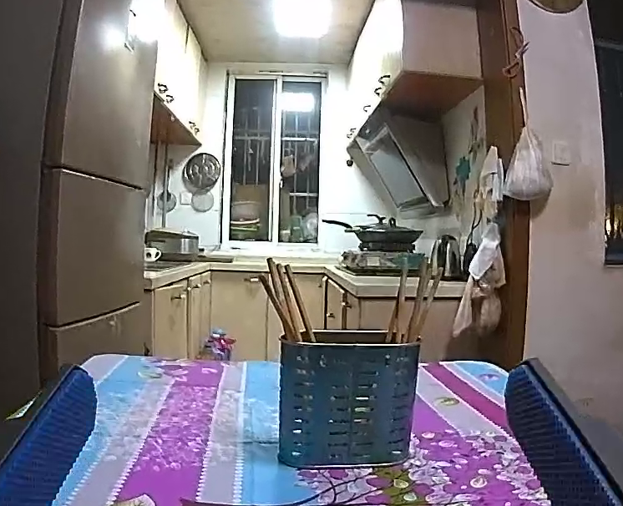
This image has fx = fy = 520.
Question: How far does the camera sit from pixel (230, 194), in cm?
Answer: roughly 396.1 centimetres

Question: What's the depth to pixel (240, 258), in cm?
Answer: roughly 358.7 centimetres

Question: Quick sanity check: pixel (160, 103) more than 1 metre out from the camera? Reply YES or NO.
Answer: YES

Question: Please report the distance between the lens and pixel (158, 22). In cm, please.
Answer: roughly 149.5 centimetres

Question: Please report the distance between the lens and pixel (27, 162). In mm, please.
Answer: roughly 1007 millimetres

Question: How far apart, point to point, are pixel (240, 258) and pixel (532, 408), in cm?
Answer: roughly 352.8 centimetres

